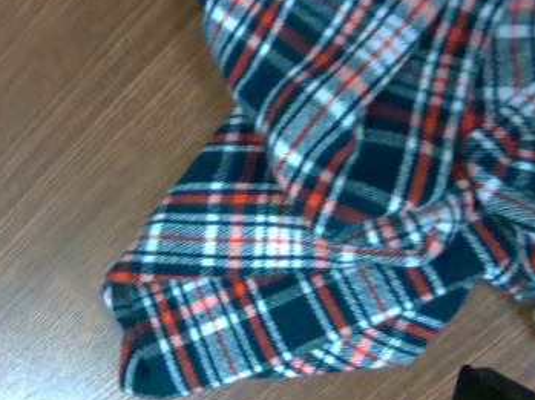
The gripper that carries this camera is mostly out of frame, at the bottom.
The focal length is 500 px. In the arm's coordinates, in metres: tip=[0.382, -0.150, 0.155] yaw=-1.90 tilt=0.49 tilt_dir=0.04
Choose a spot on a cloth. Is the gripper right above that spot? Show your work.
Cloth: at (425, 163)
Where the gripper would land: (283, 288)
Offset right in the picture ~ 0.059 m
Offset up in the picture ~ 0.055 m
Picture right, in the arm's axes = (cos(yaw), sin(yaw)) = (cos(-1.90), sin(-1.90)) = (-0.323, -0.946)
Picture up, in the arm's axes = (-sin(yaw), cos(yaw)) = (0.946, -0.323)
Move = offset right * picture right + offset up * picture up = 0.059 * (-0.323, -0.946) + 0.055 * (0.946, -0.323) = (0.033, -0.074) m
Target = tip + move = (0.382, -0.150) + (0.033, -0.074) = (0.415, -0.224) m
Length of the move = sqrt(0.033**2 + (-0.074)**2) = 0.081 m
Lined up (within 0.02 m)? 0.081 >= 0.02, so no
